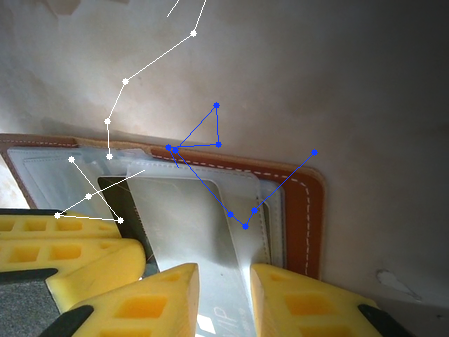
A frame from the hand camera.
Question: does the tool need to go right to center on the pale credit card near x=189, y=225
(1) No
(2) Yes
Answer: (1)

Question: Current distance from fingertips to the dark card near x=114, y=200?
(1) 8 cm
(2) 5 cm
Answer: (2)

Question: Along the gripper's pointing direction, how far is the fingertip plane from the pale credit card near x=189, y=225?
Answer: 1 cm

